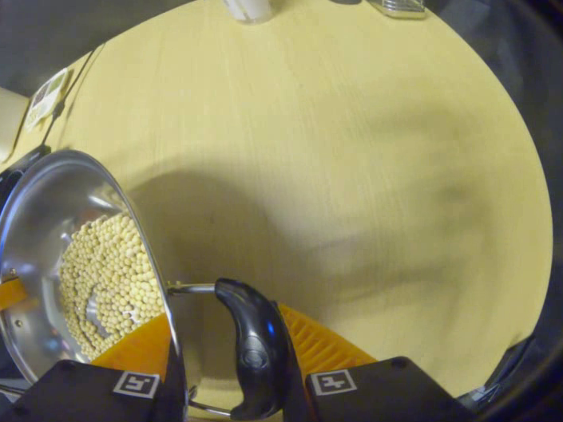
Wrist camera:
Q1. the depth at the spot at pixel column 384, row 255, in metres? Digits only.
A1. 0.203

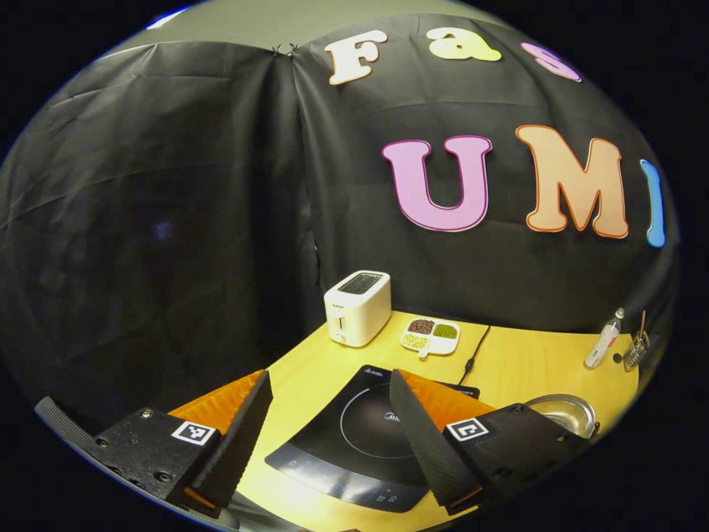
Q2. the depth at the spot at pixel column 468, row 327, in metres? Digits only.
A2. 0.636

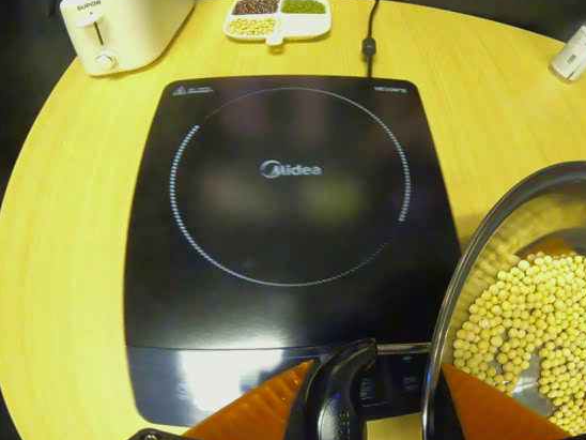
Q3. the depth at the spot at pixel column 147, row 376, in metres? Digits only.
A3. 0.214

